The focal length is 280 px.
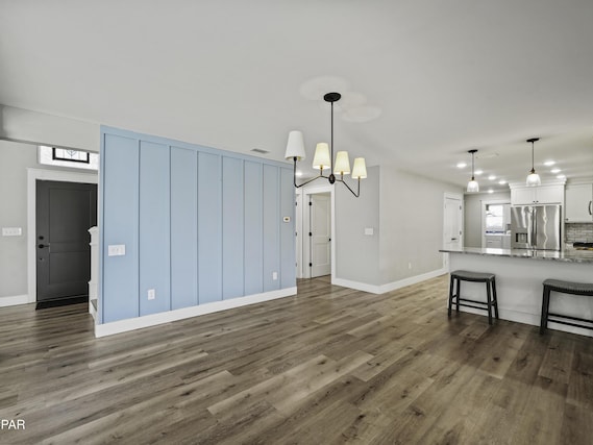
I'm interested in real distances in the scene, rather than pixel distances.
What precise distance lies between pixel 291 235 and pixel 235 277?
53.7 inches

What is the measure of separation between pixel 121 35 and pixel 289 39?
42.0 inches

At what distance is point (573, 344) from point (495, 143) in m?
2.61

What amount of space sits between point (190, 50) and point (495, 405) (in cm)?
331

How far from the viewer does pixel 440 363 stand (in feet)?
8.93

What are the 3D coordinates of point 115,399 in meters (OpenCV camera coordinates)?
(-1.37, 1.33, 2.04)

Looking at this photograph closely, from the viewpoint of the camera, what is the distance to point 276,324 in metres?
3.68

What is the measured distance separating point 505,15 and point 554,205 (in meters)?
7.60

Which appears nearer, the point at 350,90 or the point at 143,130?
the point at 350,90

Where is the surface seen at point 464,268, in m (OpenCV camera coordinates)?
(2.60, 0.72, 4.49)

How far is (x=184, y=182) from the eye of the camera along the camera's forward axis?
386 cm

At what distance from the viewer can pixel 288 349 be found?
2.94 m

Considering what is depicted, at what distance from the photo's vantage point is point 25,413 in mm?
1865

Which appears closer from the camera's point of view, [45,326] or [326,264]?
[45,326]

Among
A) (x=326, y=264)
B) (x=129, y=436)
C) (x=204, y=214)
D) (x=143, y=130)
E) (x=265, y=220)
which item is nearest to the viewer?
(x=129, y=436)

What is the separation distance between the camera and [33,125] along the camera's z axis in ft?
9.24

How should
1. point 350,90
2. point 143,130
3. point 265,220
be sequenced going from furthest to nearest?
point 265,220
point 143,130
point 350,90

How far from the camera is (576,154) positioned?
186 inches

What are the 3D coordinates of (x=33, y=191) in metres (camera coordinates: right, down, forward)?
(-4.37, -0.52, 4.43)

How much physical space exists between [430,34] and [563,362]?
3204 millimetres

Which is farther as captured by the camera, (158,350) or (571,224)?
(571,224)

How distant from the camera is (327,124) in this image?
327cm

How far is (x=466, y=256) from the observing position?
176 inches
